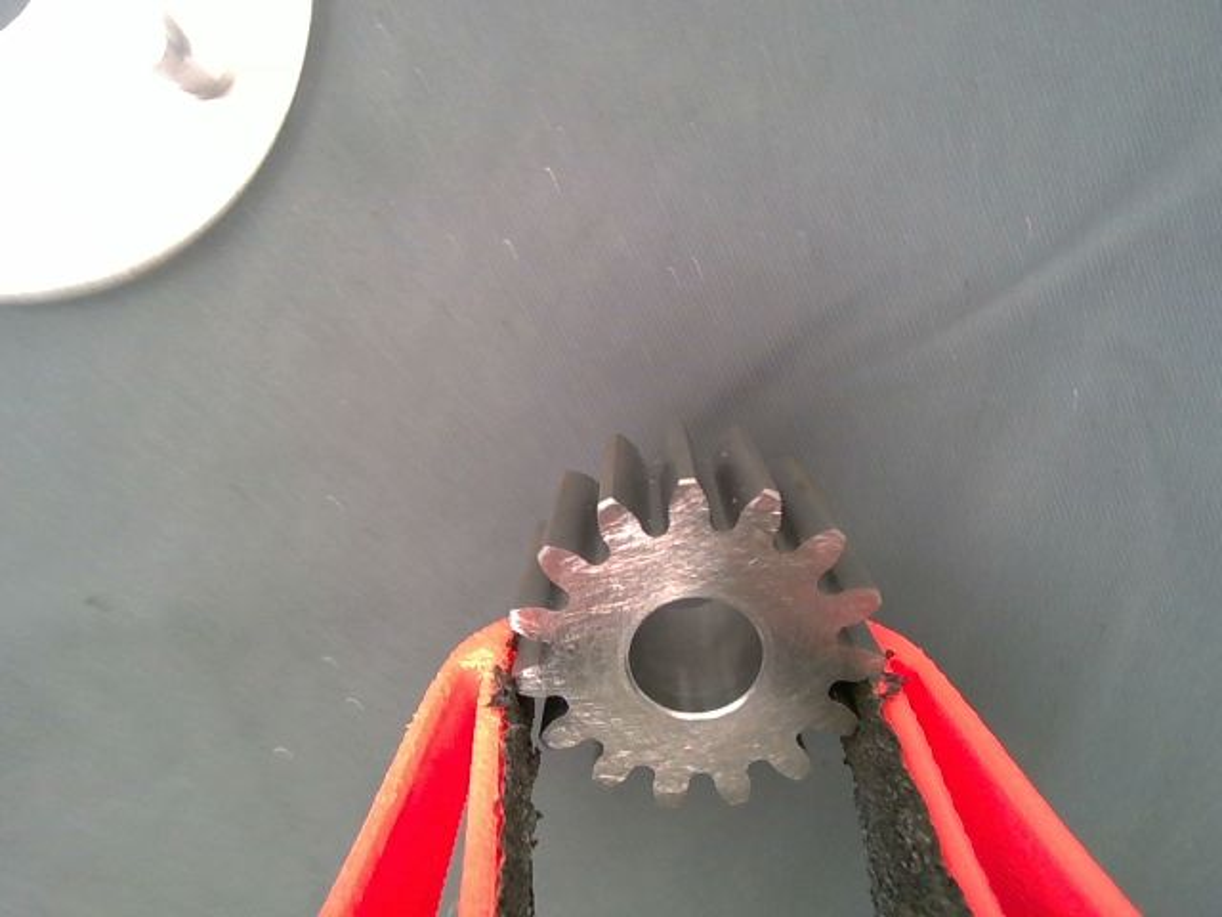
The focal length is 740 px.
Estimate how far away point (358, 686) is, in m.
0.176
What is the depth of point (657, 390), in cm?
16.2
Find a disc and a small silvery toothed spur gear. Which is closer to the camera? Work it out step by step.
Disc: at (142, 106), depth ≈ 14.1 cm
Small silvery toothed spur gear: at (680, 682), depth ≈ 8.5 cm
Compare the depths: 8.5 < 14.1
Closer: small silvery toothed spur gear
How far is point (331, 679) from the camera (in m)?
0.175
